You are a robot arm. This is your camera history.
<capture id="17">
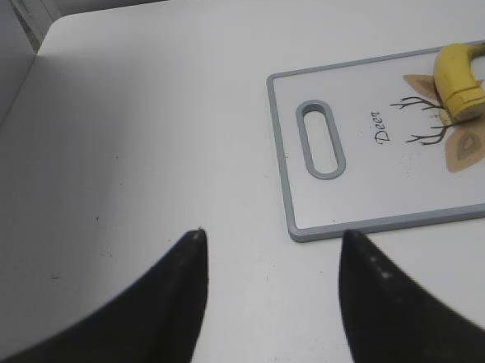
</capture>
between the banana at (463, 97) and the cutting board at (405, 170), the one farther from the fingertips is the banana.
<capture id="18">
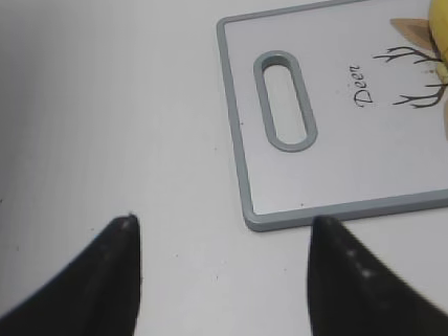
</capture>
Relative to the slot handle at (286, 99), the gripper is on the left.
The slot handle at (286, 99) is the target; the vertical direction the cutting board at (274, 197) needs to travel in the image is up.
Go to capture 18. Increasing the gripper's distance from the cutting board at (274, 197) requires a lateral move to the left.
